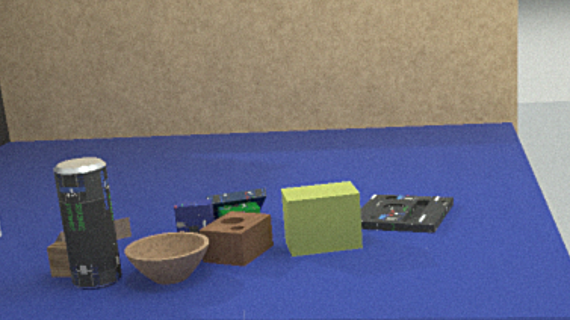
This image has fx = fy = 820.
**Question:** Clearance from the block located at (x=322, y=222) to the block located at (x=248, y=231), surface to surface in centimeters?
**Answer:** 1.5

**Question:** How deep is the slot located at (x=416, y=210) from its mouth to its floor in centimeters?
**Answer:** 0.9

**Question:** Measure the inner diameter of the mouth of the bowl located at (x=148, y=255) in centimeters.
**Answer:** 8.0

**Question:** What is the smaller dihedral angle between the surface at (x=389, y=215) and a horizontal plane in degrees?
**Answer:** 3

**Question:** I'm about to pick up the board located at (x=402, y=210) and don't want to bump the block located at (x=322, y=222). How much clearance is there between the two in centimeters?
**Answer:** 1.7

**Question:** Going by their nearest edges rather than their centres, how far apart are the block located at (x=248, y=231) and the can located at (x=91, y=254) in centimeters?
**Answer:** 9.0

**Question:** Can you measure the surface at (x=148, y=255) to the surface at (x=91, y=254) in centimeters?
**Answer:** 6.8

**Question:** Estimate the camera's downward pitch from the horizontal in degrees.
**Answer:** 13

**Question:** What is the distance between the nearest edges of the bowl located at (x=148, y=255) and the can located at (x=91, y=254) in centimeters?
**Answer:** 0.9

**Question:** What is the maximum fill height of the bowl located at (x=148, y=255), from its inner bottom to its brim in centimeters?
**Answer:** 3.5

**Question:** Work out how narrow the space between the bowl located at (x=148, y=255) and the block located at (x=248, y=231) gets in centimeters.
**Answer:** 0.6

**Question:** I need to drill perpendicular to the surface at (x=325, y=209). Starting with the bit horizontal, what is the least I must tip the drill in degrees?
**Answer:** 0

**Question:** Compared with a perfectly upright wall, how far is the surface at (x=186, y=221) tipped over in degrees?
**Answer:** 0

